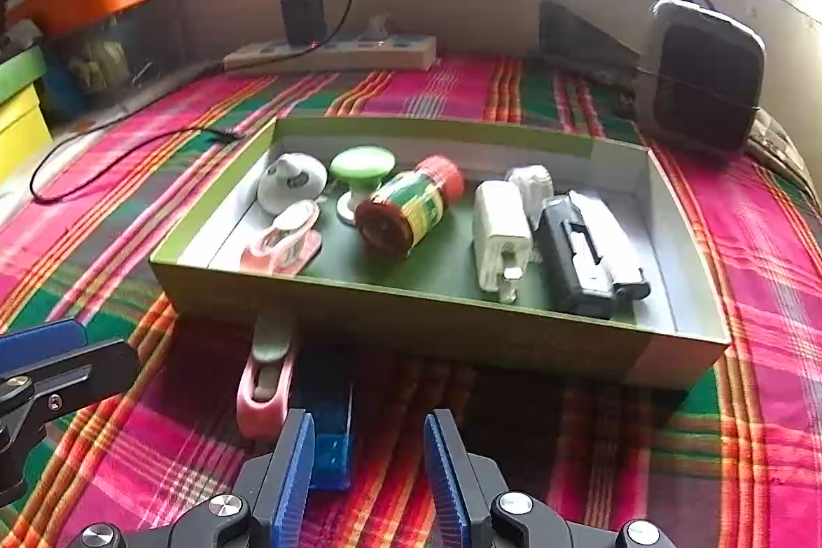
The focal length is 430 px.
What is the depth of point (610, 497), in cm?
12.3
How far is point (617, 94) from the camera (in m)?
0.365
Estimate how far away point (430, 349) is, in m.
0.163
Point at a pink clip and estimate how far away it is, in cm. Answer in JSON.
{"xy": [288, 244], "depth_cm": 18.9}
